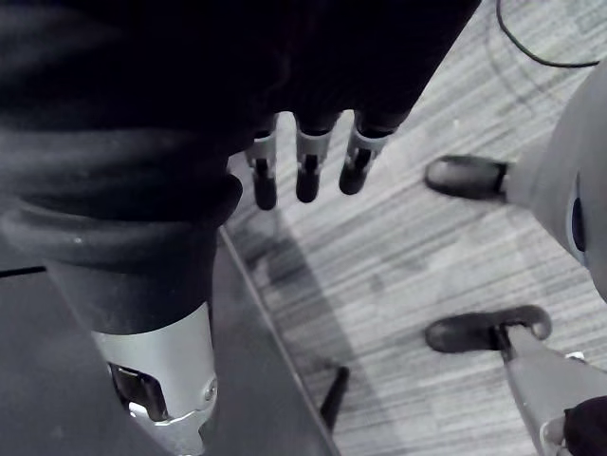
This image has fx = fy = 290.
Comparing the point at 120,360 with the point at 320,270, the nearer to the camera is the point at 120,360.
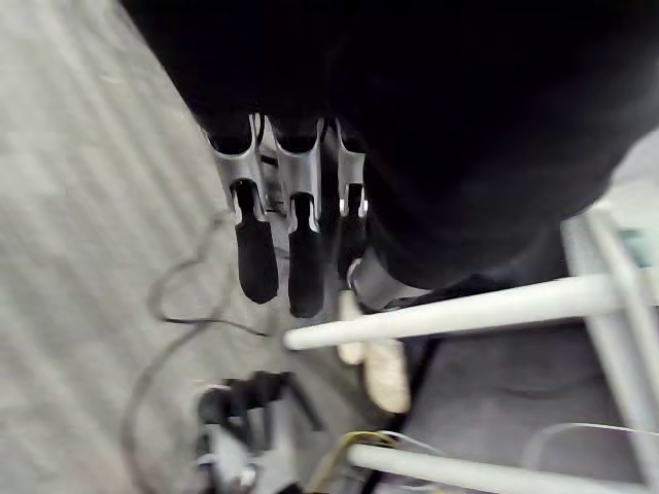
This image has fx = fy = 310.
Comparing the point at 180,426 with the point at 248,278, the nearer to the camera is the point at 248,278.
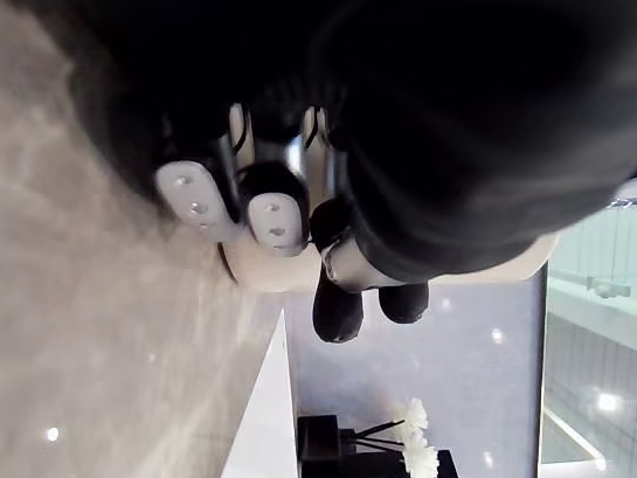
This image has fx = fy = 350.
Comparing the point at 341,189 with the point at 11,389, the nearer to the camera is the point at 11,389.
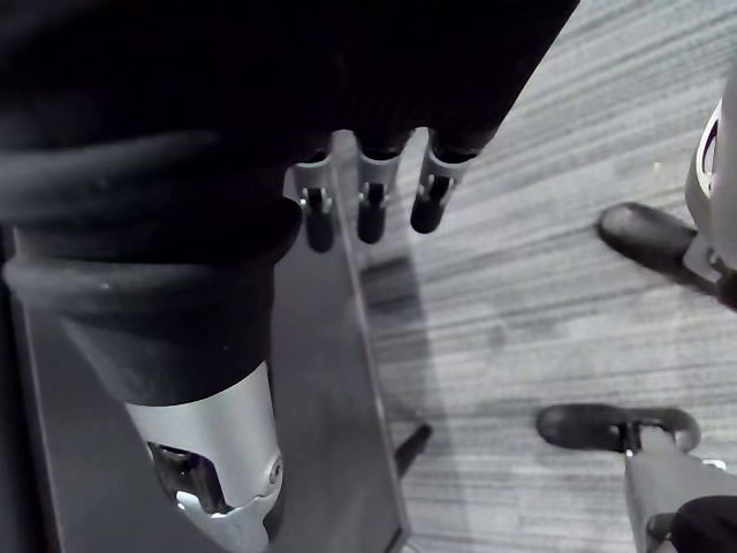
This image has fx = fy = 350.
Comparing the point at 60,505 with the point at 602,257, the nearer to the camera is the point at 60,505.
